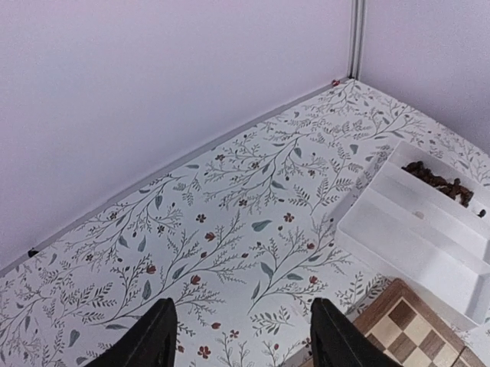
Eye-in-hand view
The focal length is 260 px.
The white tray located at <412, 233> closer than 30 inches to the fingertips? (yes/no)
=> yes
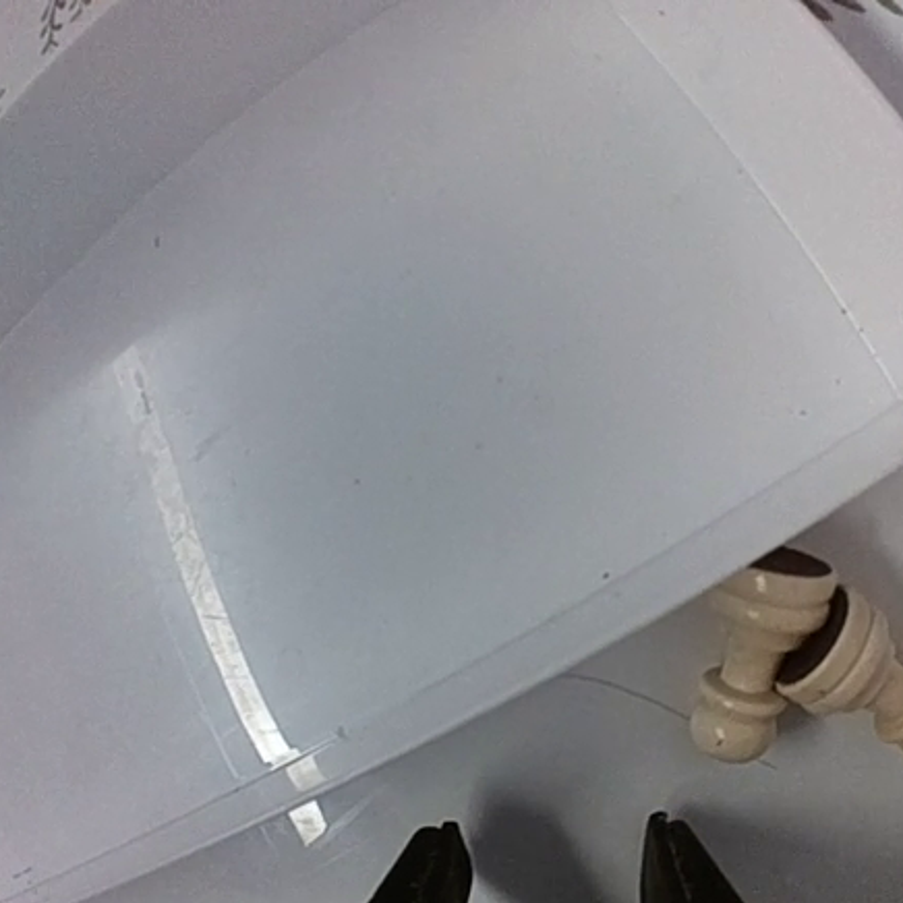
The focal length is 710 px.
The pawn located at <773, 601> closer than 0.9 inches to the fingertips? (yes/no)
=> no
